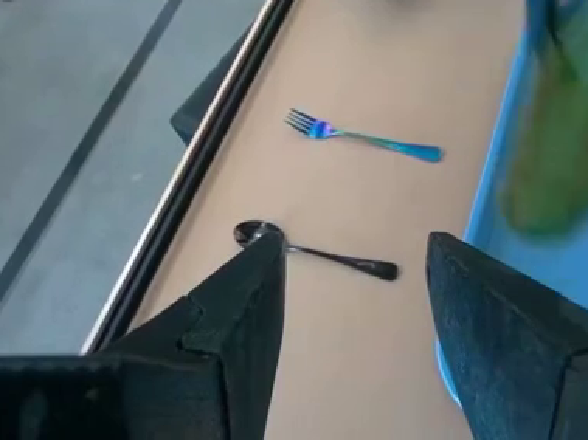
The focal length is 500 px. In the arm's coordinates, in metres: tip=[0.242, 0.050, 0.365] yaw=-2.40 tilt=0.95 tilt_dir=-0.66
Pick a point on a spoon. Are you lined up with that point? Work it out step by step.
Spoon: at (380, 270)
Where the gripper would land, going straight down: (426, 430)
Gap right in the picture ≈ -0.027 m
Gap up in the picture ≈ 0.139 m
Picture right, in the arm's axes = (cos(yaw), sin(yaw)) = (cos(-2.40), sin(-2.40)) = (-0.737, -0.675)
Picture up, in the arm's axes = (-sin(yaw), cos(yaw)) = (0.675, -0.737)
Move = gap right × picture right + gap up × picture up = -0.027 × (-0.737, -0.675) + 0.139 × (0.675, -0.737) = (0.114, -0.084) m
Goal = tip + move = (0.242, 0.050) + (0.114, -0.084) = (0.356, -0.034) m
Length of the move = √(0.114² + (-0.084)²) = 0.142 m
Lined up (within 0.02 m)? 0.142 ≥ 0.02, so no
